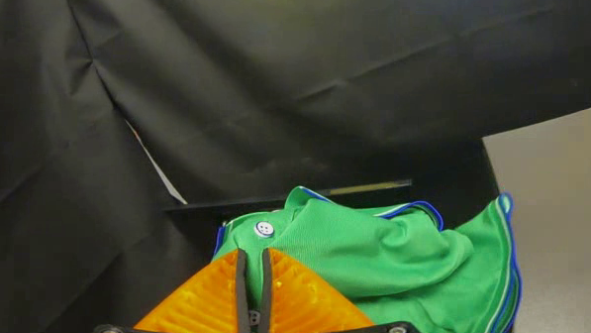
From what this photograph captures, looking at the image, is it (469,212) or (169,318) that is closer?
(169,318)

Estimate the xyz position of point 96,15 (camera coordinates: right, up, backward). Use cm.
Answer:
(-54.2, 45.6, -67.0)

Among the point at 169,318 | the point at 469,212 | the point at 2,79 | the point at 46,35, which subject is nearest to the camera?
the point at 169,318

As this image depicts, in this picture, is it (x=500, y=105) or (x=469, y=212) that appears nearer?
(x=500, y=105)

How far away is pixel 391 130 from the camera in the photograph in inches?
31.93

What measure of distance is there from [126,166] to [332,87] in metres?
0.59

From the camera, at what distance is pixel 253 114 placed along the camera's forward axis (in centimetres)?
82.4

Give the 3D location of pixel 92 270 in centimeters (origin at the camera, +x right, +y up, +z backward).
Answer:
(-50.6, -33.5, -68.6)

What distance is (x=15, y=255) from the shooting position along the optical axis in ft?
1.70

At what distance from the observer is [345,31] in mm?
695

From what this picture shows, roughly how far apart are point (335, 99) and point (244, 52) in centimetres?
26.3

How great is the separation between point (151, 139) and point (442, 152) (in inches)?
31.34

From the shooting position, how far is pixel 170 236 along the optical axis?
875mm

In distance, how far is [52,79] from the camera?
63.8cm

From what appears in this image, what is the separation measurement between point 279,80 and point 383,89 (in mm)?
260

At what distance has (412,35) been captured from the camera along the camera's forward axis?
67.8 cm

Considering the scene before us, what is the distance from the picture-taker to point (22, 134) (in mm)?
571

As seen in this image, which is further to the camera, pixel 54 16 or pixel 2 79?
pixel 54 16

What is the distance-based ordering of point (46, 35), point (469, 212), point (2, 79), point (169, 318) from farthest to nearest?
point (469, 212) → point (46, 35) → point (2, 79) → point (169, 318)

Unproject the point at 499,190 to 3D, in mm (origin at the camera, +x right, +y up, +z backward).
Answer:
(192, -34, -263)

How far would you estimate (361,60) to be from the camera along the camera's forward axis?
0.73 metres

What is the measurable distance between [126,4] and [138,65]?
0.20 m

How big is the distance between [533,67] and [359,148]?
550mm
